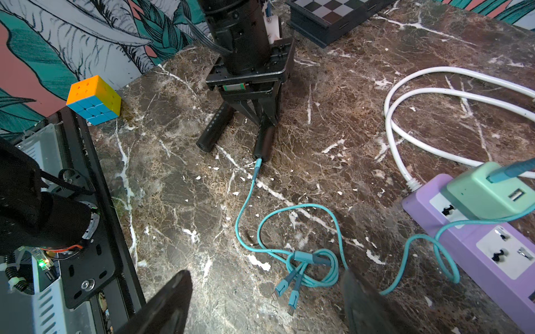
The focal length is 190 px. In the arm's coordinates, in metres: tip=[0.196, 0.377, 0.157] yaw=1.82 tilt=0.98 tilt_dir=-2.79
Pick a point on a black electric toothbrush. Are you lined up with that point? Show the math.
Black electric toothbrush: pixel (264, 141)
Where the gripper would land if lowered vertically: (282, 281)
Gap right in the picture ~ -0.021 m
Gap up in the picture ~ 0.168 m
Picture right, in the arm's axes = (cos(yaw), sin(yaw)) = (cos(1.82), sin(1.82)) = (-0.247, 0.969)
Picture up, in the arm's axes = (-sin(yaw), cos(yaw)) = (-0.969, -0.247)
Move = gap right * picture right + gap up * picture up = -0.021 * (-0.247, 0.969) + 0.168 * (-0.969, -0.247) = (-0.158, -0.062) m
Target = tip + move = (0.196, 0.377) + (-0.158, -0.062) = (0.038, 0.315) m
Distance to move = sqrt((-0.158)**2 + (-0.062)**2) = 0.170 m
Lined up (within 0.02 m)? 0.170 >= 0.02, so no
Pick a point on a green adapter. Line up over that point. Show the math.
Green adapter: pixel (486, 191)
Where the gripper would land if lowered vertically: (282, 281)
Gap right in the picture ~ 0.177 m
Gap up in the picture ~ 0.063 m
Picture right, in the arm's axes = (cos(yaw), sin(yaw)) = (cos(1.82), sin(1.82)) = (-0.247, 0.969)
Picture up, in the arm's axes = (-sin(yaw), cos(yaw)) = (-0.969, -0.247)
Move = gap right * picture right + gap up * picture up = 0.177 * (-0.247, 0.969) + 0.063 * (-0.969, -0.247) = (-0.105, 0.156) m
Target = tip + move = (0.196, 0.377) + (-0.105, 0.156) = (0.091, 0.533) m
Distance to move = sqrt((-0.105)**2 + 0.156**2) = 0.188 m
Lined up before moving (within 0.02 m)? 0.188 >= 0.02, so no
